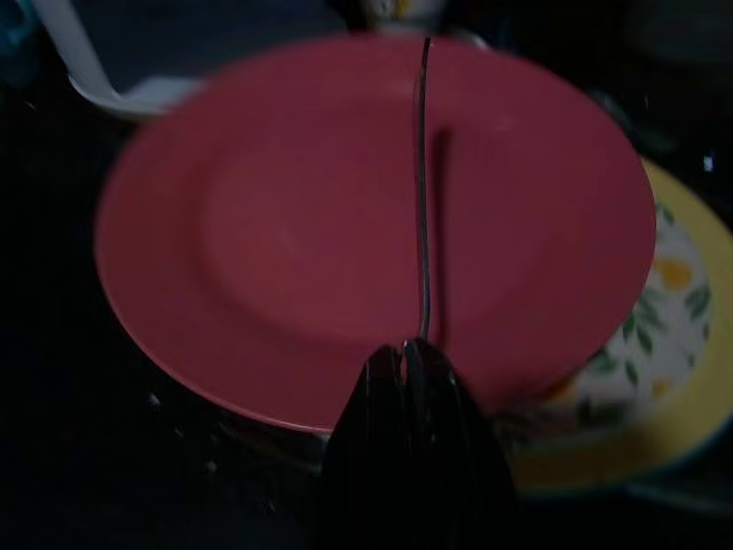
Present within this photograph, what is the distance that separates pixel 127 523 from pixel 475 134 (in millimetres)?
217

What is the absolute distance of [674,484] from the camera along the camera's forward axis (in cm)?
16.0

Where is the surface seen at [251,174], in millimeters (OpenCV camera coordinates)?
(-58, -48, 220)

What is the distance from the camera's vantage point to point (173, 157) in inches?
8.27

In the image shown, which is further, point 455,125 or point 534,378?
point 455,125

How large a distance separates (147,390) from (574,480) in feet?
0.529

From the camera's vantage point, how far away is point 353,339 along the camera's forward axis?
168 millimetres

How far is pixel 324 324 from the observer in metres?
0.172

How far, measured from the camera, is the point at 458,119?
23.0cm

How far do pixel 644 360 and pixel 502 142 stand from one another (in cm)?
11.6

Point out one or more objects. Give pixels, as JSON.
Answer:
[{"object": "thin metal utensil", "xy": [422, 196]}]

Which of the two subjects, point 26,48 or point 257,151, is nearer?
point 257,151

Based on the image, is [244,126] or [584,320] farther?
[244,126]

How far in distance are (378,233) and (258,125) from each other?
3.53 inches

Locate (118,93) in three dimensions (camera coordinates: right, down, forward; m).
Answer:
(-0.187, -0.135, 0.335)

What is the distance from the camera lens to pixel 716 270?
188mm

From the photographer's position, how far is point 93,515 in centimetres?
16.1

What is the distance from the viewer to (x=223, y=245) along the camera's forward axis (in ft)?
0.641
